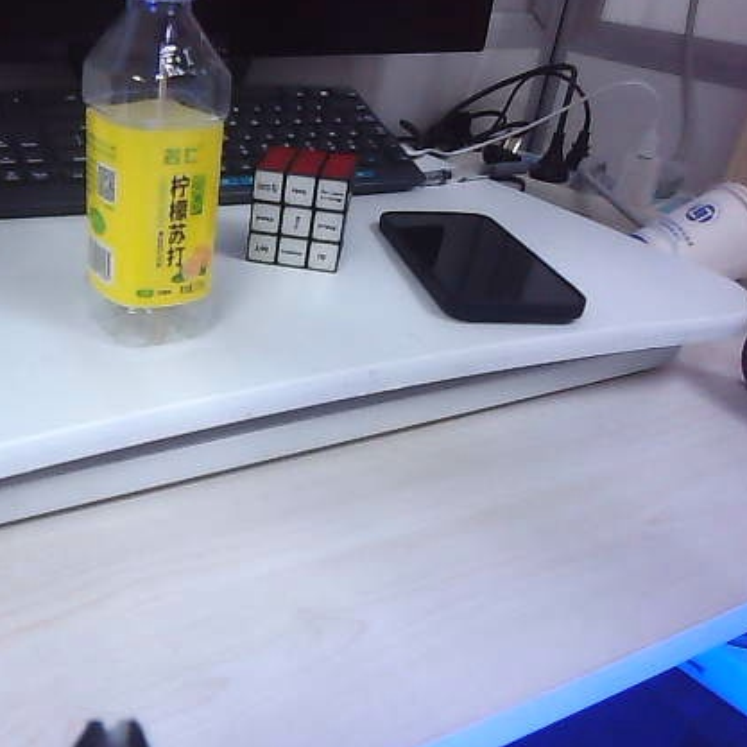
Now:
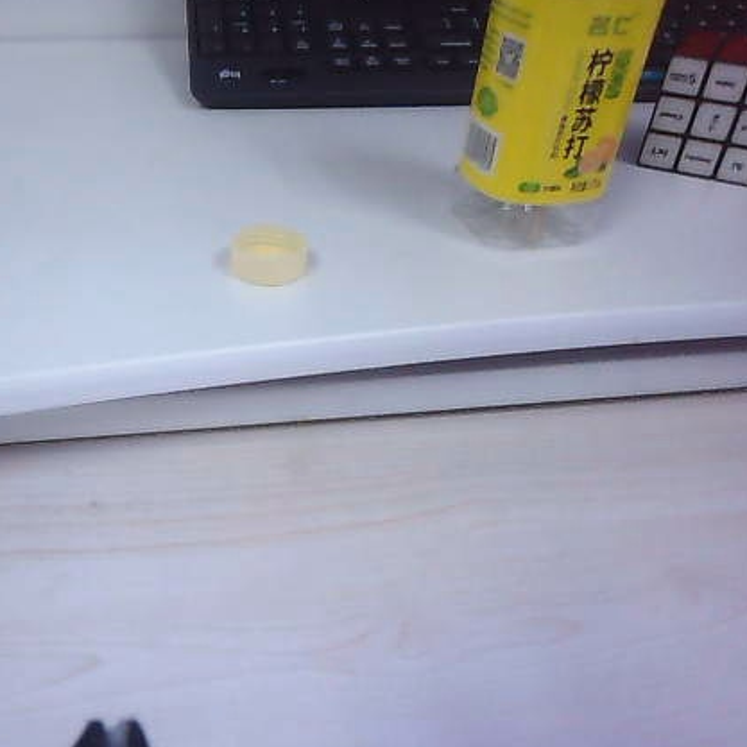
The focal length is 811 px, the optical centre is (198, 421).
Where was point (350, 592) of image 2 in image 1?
[19, 698]
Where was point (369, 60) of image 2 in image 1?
[9, 175]
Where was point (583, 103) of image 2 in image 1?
[173, 220]
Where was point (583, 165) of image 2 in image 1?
[185, 271]
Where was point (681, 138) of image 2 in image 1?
[276, 237]
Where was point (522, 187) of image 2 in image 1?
[139, 293]
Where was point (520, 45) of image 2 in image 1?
[112, 173]
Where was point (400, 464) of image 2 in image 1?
[66, 559]
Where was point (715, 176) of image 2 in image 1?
[307, 266]
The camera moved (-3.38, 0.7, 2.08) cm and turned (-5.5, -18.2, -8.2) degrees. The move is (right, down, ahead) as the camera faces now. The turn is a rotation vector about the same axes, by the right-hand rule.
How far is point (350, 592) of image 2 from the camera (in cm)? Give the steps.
Same point in image 1: (19, 698)
Lens distortion: small
With the camera's turn undone = (19, 698) rotated by (5.5, 18.2, 8.2) degrees = (250, 599)
Disparity in x = 250 - 350 = -100 px
Pixels from centre = 250 - 198 = 52 px
Depth = (focal length · move right - pixels from centre · move ahead) / disparity = (811 · (-3.38) - 52 · 2.08) / (-100) = (-2741.18 - 108.16) / (-100) = -2849.34 / (-100) = 28.5 cm
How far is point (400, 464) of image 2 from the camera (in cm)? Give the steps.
Same point in image 1: (66, 559)
Lens distortion: small
With the camera's turn undone = (66, 559) rotated by (5.5, 18.2, 8.2) degrees = (313, 478)
Disparity in x = 313 - 400 = -87 px
Pixels from centre = 313 - 198 = 115 px
Depth = (focal length · move right - pixels from centre · move ahead) / disparity = (811 · (-3.38) - 115 · 2.08) / (-87) = (-2741.18 - 239.2) / (-87) = -2980.38 / (-87) = 34.3 cm
